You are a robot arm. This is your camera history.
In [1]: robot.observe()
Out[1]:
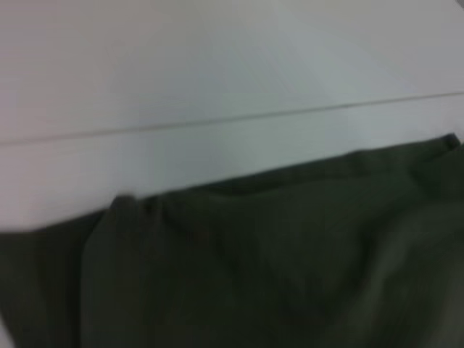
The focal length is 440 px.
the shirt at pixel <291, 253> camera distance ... 36 centimeters
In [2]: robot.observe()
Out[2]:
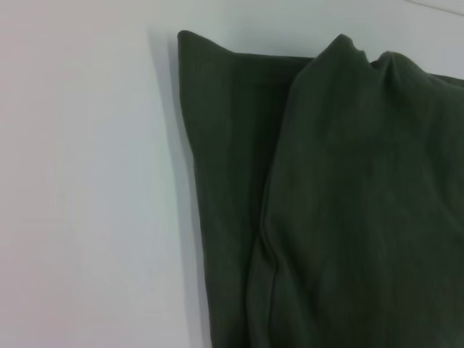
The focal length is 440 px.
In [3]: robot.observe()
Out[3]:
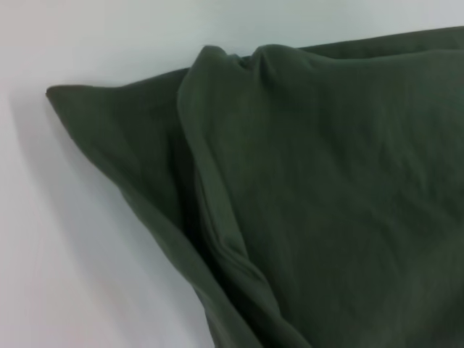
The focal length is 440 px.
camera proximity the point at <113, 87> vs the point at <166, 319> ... The point at <166, 319>
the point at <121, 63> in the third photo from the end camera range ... 41 centimeters
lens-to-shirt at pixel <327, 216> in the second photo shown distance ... 22 centimeters
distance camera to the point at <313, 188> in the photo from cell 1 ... 41 centimeters
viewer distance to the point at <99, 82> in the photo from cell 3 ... 25 centimeters
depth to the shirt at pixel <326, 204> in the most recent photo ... 25 centimeters
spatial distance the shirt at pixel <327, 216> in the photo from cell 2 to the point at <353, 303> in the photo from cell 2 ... 4 centimeters
